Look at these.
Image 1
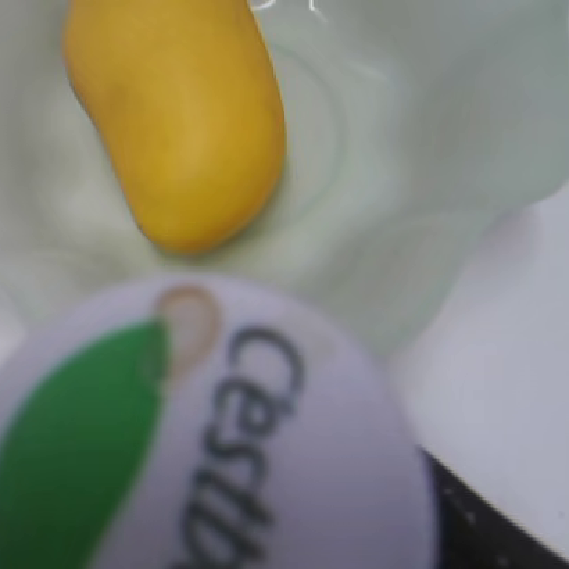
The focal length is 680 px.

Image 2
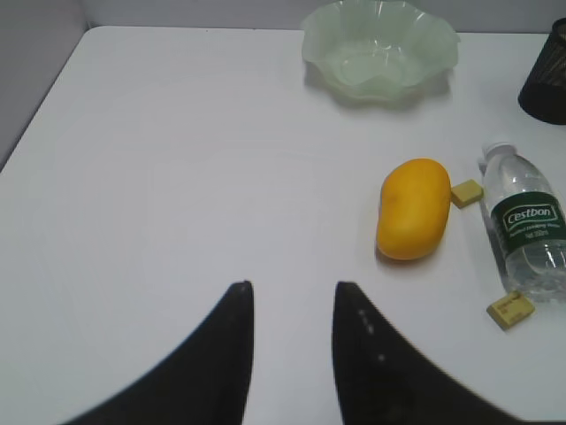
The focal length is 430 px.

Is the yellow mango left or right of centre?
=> right
